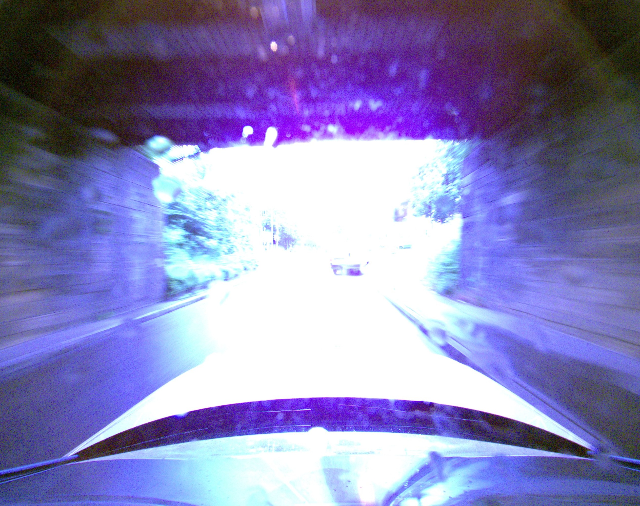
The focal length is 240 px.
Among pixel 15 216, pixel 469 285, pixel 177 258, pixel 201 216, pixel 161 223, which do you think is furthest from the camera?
pixel 201 216

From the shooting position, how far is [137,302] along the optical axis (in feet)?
19.8

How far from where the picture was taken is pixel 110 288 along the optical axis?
5.33m

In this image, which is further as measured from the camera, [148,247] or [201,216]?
[201,216]

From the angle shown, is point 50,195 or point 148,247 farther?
point 148,247

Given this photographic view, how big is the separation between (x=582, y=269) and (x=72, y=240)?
875 centimetres

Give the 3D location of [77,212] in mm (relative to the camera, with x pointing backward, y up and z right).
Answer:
(-4697, 762, -4849)

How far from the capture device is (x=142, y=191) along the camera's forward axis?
6.40 meters

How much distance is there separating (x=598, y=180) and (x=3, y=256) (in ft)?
28.8

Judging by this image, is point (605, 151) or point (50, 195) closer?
point (605, 151)

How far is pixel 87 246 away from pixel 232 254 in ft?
29.6

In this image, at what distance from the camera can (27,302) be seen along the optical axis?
3874mm

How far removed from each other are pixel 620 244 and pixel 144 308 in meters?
9.02

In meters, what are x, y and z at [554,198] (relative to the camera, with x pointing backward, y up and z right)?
(-4.03, 0.88, 3.87)

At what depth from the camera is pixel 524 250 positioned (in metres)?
4.66

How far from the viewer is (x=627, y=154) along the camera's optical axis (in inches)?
121

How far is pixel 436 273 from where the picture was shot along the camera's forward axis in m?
8.32

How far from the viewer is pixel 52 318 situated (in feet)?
13.9

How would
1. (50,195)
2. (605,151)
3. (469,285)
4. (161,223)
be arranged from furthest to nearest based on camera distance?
(161,223) > (469,285) > (50,195) > (605,151)

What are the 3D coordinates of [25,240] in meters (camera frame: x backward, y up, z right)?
(-3.90, 0.17, -4.87)

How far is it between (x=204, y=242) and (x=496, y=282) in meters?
10.8

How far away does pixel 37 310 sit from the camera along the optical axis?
13.1 feet

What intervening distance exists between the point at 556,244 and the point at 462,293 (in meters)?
2.84
